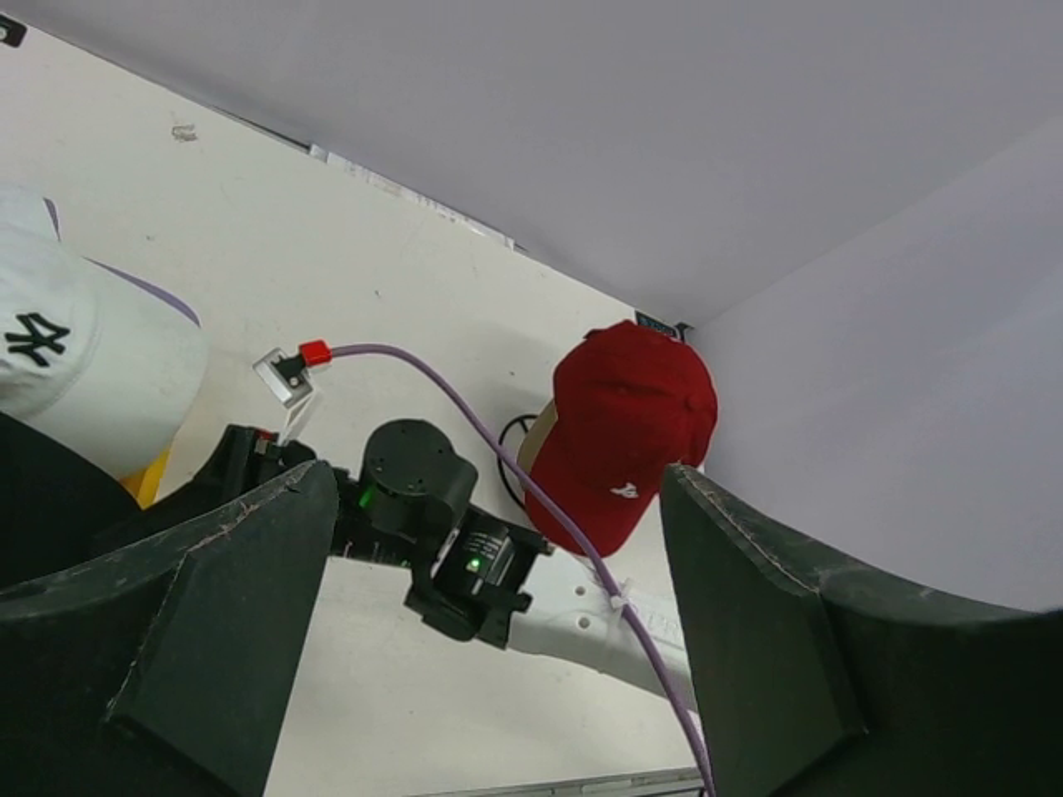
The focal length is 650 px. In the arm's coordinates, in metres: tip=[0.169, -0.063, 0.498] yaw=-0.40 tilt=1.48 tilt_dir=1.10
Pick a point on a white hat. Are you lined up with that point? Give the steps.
White hat: at (102, 356)
Where the gripper would land, going straight down: (95, 702)
Offset right in the picture ≈ -0.082 m
Offset up in the picture ≈ 0.217 m
Picture right, in the arm's axes = (cos(yaw), sin(yaw)) = (cos(-0.40), sin(-0.40)) = (0.921, -0.389)
Picture up, in the arm's axes = (-sin(yaw), cos(yaw)) = (0.389, 0.921)
Move = offset right × picture right + offset up × picture up = -0.082 × (0.921, -0.389) + 0.217 × (0.389, 0.921) = (0.009, 0.232) m
Goal = tip + move = (0.169, -0.063) + (0.009, 0.232) = (0.178, 0.169) m
Length of the move = √(0.009² + 0.232²) = 0.232 m
Lined up (within 0.02 m)? 0.232 ≥ 0.02, so no
